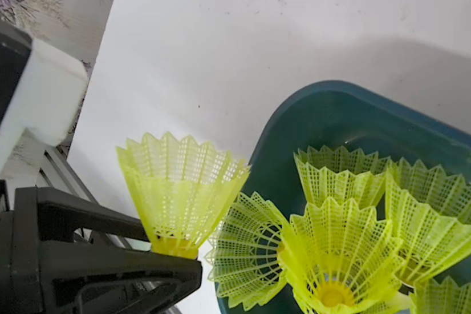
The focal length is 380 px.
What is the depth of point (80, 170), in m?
0.526
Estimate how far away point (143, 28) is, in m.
0.451
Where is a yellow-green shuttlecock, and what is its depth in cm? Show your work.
Location: (184, 180)
Edges: (118, 156), (220, 219)
Size in pixels = √((220 - 118)² + (219 - 156)²) = 120 px
Actual size ≈ 5.9 cm
Depth = focal length · actual size / size in pixels = 380 · 5.9 / 120 = 18.7 cm
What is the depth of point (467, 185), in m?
0.202
